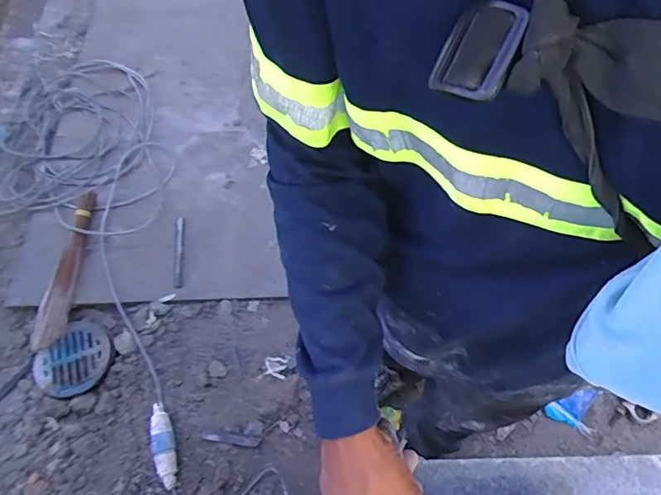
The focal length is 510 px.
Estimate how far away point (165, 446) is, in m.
1.18
